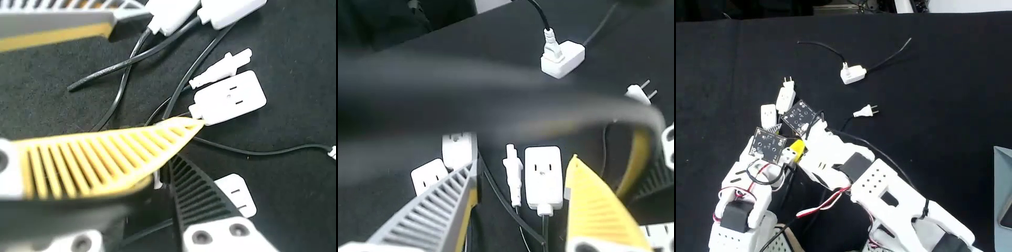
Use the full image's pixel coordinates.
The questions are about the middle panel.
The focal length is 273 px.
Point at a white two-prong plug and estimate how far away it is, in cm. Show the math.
Position in the image: (513, 171)
Opposite edges: (509, 144), (520, 202)
Apparent span = √((520 − 509)² + (202 − 144)²) = 59 px
Actual span ≈ 5.0 cm
Distance from the camera = focal length × actual span / apparent span = 273 × 5.0 / 59 = 23.1 cm
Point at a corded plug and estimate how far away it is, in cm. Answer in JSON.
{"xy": [549, 39], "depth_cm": 28.6}
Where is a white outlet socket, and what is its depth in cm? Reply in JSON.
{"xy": [543, 174], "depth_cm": 22.1}
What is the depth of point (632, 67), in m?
0.307
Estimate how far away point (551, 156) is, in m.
0.229
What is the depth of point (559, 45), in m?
0.298
